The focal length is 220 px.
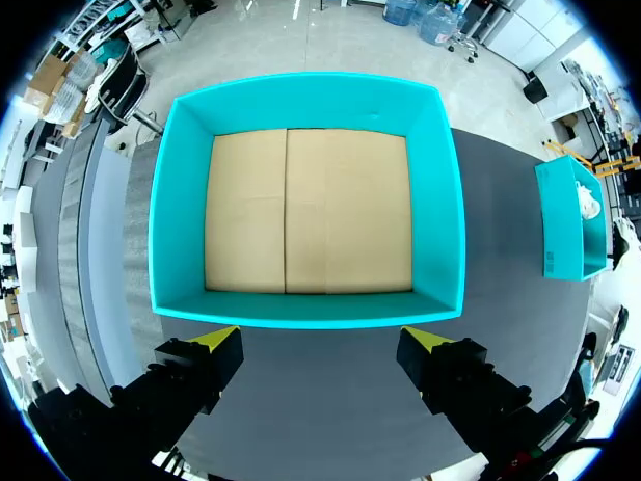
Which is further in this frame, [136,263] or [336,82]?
[136,263]

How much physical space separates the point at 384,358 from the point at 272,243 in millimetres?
280

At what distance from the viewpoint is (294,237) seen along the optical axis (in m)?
0.344

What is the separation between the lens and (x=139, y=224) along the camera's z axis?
1.160 ft

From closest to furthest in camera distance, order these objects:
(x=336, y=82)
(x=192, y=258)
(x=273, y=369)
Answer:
1. (x=336, y=82)
2. (x=192, y=258)
3. (x=273, y=369)

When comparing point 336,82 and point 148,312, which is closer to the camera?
point 336,82

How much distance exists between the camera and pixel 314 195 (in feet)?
1.136

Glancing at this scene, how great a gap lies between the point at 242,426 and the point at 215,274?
1.154 ft

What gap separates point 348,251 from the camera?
0.343 m

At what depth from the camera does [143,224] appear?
1.159 feet

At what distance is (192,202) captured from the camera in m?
0.303

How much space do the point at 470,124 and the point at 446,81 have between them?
0.401 m

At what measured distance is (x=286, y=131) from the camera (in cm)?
34.8

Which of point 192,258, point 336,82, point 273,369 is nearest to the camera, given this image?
point 336,82

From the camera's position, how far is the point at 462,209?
0.692ft

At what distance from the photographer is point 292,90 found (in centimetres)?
24.8

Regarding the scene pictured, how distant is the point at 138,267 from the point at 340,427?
546 mm

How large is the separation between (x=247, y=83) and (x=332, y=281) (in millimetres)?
315

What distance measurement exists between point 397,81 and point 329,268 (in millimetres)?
292

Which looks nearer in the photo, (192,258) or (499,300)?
(192,258)

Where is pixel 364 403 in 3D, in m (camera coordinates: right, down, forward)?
(0.085, 0.316, 0.335)

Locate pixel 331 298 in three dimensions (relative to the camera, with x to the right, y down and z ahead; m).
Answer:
(0.017, 0.084, 0.312)

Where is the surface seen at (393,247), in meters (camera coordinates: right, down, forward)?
(0.118, 0.011, 0.344)
